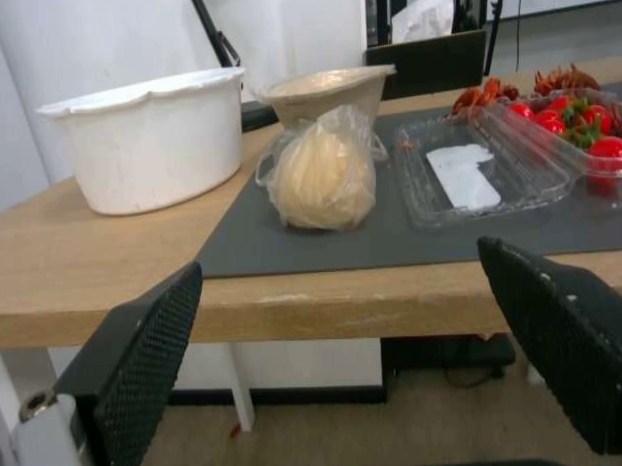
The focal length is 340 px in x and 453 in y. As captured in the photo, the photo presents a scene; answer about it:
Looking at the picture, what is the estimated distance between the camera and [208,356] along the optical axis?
1097mm

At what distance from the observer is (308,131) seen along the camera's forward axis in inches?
10.29

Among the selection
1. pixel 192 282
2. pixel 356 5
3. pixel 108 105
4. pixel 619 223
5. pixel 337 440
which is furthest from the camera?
pixel 337 440

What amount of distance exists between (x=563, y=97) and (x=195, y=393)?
116.8 centimetres

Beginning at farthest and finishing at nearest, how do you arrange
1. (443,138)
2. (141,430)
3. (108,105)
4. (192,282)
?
(443,138) > (108,105) > (192,282) > (141,430)

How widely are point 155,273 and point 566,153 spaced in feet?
1.018

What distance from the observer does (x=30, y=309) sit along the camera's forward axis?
24.3 cm

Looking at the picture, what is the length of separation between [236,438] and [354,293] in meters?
0.997

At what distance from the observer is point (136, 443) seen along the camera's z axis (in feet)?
0.251

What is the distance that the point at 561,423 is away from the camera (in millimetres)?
949

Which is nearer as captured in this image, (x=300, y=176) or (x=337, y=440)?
(x=300, y=176)

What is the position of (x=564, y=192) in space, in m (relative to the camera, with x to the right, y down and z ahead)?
(0.166, -0.020, 0.216)

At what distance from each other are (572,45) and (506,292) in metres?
3.095

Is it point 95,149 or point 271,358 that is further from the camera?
point 271,358

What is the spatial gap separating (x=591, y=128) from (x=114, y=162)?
44.3 cm

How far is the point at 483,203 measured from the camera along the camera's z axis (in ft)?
0.797

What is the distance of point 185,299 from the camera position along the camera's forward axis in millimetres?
102

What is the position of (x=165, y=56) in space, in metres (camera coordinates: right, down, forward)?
(-0.353, -0.322, 0.802)

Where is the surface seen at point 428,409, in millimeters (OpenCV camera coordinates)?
(364, 412, 1034)

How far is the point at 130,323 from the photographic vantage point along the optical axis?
8.2 cm

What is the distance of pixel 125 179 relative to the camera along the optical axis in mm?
340

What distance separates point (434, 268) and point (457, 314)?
26 mm

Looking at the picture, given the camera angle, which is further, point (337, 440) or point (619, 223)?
point (337, 440)
